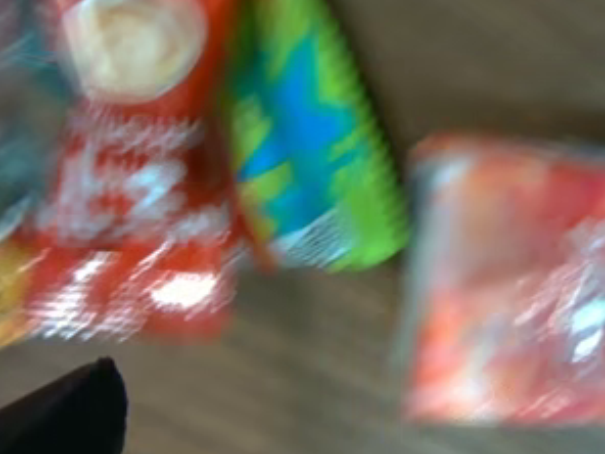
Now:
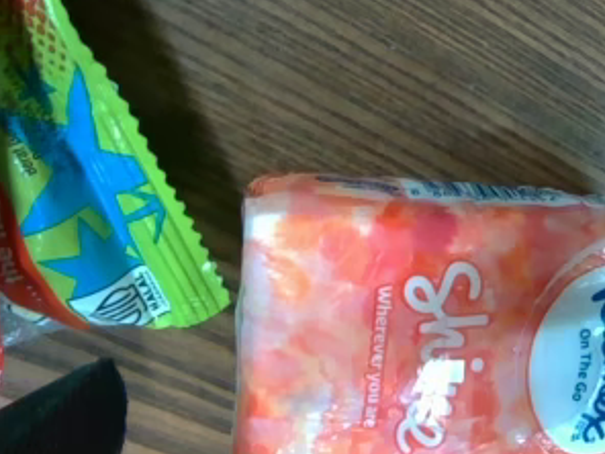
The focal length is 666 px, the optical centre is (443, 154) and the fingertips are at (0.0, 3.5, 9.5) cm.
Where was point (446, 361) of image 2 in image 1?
[599, 301]
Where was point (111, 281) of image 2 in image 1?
[308, 221]
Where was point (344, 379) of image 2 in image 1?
[512, 312]
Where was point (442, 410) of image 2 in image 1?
[594, 344]
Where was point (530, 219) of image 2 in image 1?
out of view
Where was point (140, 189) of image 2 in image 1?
[344, 139]
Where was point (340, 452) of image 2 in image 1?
[505, 378]
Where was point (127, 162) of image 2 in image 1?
[339, 115]
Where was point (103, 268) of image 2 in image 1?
[303, 210]
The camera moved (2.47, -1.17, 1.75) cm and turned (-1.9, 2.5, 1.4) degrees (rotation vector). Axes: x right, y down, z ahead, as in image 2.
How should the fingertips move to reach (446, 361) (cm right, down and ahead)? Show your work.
Same point in image 1: (599, 301)
Lens distortion: small
With the camera's turn undone = (599, 301) rotated by (1.9, -2.5, -1.4) degrees = (571, 273)
Shift in x = 571 - 446 = 125 px
Pixels from centre = 571 - 443 = 128 px
Depth = (focal length · move right - pixels from centre · move ahead) / shift = (666 · 2.47 - 128 · 1.75) / 125 = (1645.02 - 224) / 125 = 1421.02 / 125 = 11.4 cm
Right of the camera = (x - centre x) · depth / focal length = (446 - 443) · 11.4 / 666 = 0.1 cm
Down from the camera = (y - centre y) · depth / focal length = (361 - 154) · 11.4 / 666 = 3.5 cm
From the fingertips = (right, down, depth) - fingertips = (0.1, 3.5, 11.4) - (0.0, 3.5, 9.5) = (0.1, 0.0, 1.9) cm
If I closed now, would that point be between the fingertips? no
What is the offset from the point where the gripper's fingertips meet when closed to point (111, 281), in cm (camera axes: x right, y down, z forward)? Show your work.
Same point in image 1: (308, 221)
Lens distortion: small
With the camera's turn undone = (308, 221) rotated by (1.9, -2.5, -1.4) degrees = (279, 203)
Shift in x = 279 - 111 = 168 px
Pixels from centre = 279 - 443 = -164 px
Depth = (focal length · move right - pixels from centre · move ahead) / shift = (666 · 2.47 - (-164) · 1.75) / 168 = (1645.02 - (-287)) / 168 = 1932.02 / 168 = 11.5 cm
Right of the camera = (x - centre x) · depth / focal length = (111 - 443) · 11.5 / 666 = -5.7 cm
Down from the camera = (y - centre y) · depth / focal length = (281 - 154) · 11.5 / 666 = 2.2 cm
From the fingertips = (right, down, depth) - fingertips = (-5.7, 2.2, 11.5) - (0.0, 3.5, 9.5) = (-5.7, -1.3, 2.0) cm
If I closed now, would that point be between the fingertips? no
